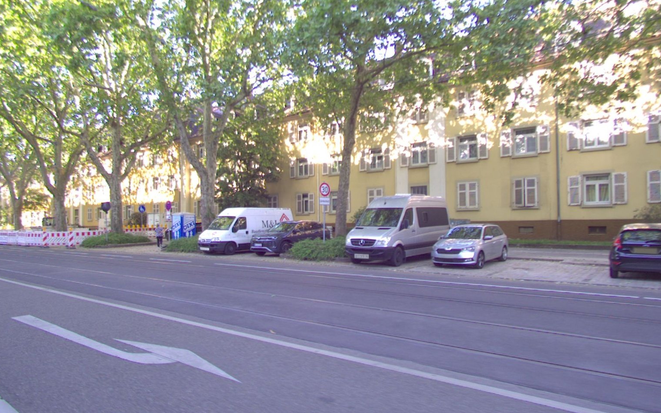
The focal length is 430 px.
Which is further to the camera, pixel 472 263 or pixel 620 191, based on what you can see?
pixel 620 191

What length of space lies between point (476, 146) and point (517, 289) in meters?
19.0

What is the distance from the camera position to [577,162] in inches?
948

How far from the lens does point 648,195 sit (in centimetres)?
2212

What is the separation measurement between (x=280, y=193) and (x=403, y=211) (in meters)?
22.2

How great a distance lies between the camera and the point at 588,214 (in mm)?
23671

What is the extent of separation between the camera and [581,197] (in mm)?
23858

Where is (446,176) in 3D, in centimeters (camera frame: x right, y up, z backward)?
(750, 190, -2842)

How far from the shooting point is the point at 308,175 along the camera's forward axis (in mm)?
35320

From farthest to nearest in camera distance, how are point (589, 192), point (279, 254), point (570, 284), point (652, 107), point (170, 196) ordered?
point (170, 196) → point (589, 192) → point (652, 107) → point (279, 254) → point (570, 284)

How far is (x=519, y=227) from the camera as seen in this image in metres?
25.6

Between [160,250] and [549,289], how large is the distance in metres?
24.4

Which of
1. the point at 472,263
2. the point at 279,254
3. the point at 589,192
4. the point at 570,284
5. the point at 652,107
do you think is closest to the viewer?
the point at 570,284

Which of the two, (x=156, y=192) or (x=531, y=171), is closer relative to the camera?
(x=531, y=171)

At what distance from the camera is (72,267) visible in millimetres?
16720

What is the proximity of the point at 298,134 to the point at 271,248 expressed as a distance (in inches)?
739

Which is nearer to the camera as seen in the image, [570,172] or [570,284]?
[570,284]

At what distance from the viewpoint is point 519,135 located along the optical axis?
86.6ft

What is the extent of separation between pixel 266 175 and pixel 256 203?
2.40m

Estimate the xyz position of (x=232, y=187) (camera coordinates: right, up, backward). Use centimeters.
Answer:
(-799, 150, -3473)

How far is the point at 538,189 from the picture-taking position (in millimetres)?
25121

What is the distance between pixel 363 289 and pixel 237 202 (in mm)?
25229

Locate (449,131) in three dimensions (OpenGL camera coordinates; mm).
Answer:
(7662, 4744, -28454)
